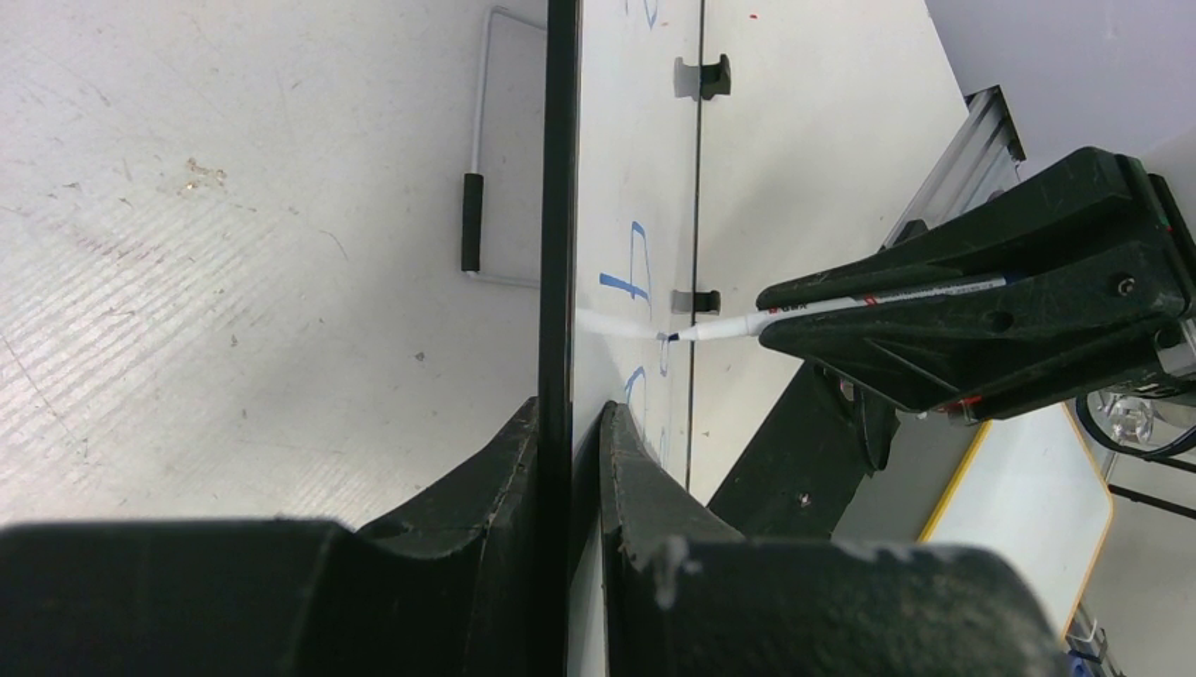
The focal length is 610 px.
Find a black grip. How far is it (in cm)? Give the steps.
Position in the image: (476, 184)
Edges: (470, 270), (474, 174)
Size in pixels = √((474 − 470)² + (270 − 174)²) = 96 px
True size ≈ 5.2 cm
Distance = focal length × true size ÷ size in pixels = 610 × 5.2 ÷ 96 = 33.0 cm
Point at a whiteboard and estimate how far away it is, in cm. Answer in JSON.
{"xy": [1027, 501], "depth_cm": 68.1}
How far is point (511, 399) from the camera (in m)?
0.35
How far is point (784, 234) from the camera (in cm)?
47.1
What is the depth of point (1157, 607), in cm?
204.1
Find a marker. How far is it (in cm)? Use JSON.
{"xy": [745, 325], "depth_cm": 24.9}
